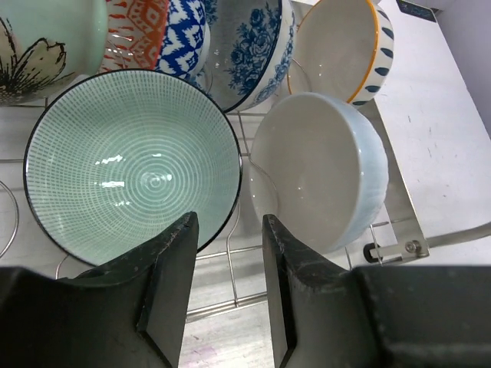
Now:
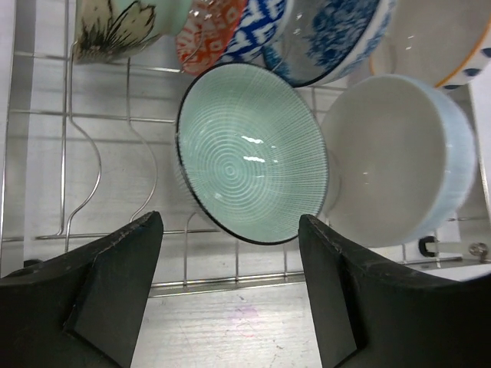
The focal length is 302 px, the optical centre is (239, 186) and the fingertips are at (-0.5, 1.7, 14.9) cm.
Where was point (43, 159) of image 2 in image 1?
out of view
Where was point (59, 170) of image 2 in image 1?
out of view
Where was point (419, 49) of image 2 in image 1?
[329, 75]
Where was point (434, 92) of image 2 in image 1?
[341, 104]
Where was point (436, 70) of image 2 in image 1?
[346, 91]
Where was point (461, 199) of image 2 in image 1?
[381, 197]
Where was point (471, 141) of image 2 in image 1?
[378, 143]
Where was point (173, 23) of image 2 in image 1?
[88, 61]
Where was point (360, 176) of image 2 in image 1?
[295, 192]
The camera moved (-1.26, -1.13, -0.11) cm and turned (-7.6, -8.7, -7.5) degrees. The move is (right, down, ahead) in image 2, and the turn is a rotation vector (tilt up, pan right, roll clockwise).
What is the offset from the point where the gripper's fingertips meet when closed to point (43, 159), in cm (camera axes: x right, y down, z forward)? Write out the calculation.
Match in image 1: out of view, so can't triangulate
Depth by eye ≈ 23.7 cm
Right of the camera ≈ -15.6 cm
Down from the camera ≈ -2.2 cm
From the fingertips = (right, down, depth) − fingertips = (-15.6, -2.2, 23.7) − (-0.5, 1.7, 14.9) = (-15.1, -3.9, 8.8) cm
Between the fingers? no
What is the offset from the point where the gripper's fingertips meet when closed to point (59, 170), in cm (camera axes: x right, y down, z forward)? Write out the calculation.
Match in image 1: out of view, so can't triangulate
Depth by eye ≈ 24.0 cm
Right of the camera ≈ -14.5 cm
Down from the camera ≈ -1.3 cm
From the fingertips = (right, down, depth) − fingertips = (-14.5, -1.3, 24.0) − (-0.5, 1.7, 14.9) = (-14.0, -3.0, 9.1) cm
Between the fingers? no
